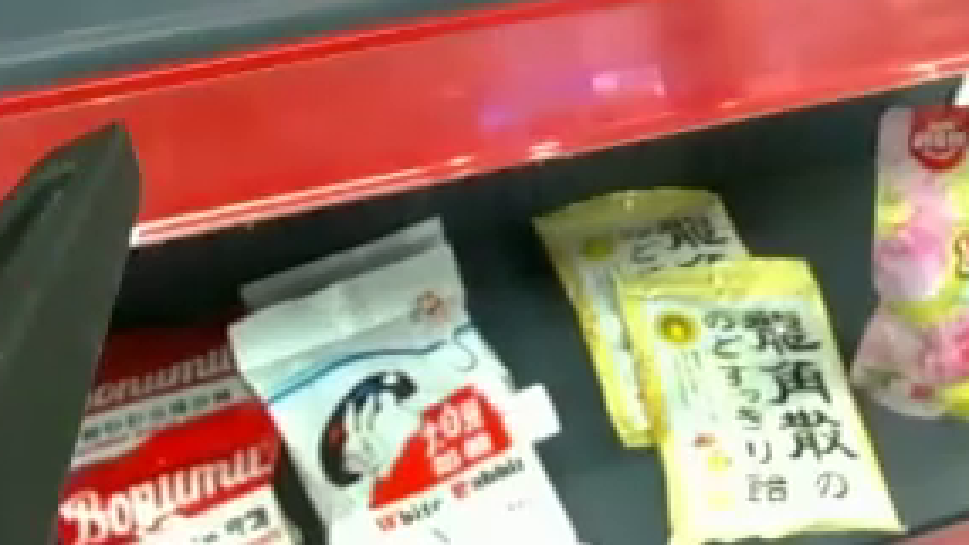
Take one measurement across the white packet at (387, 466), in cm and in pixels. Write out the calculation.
Physical size ≈ 12.4 cm
Edges: (312, 503), (513, 405)
Apparent size = √((513 - 312)² + (503 - 405)²) = 224 px
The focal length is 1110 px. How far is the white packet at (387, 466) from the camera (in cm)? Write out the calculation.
Depth = focal length · physical size / apparent size = 1110 · 12.4 / 224 = 61.4 cm
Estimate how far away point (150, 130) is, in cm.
25.3
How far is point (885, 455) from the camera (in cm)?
66.4
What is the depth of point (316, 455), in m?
0.610
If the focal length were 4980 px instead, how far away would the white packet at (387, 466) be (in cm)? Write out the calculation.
Depth = focal length · physical size / apparent size = 4980 · 12.4 / 224 = 275.7 cm
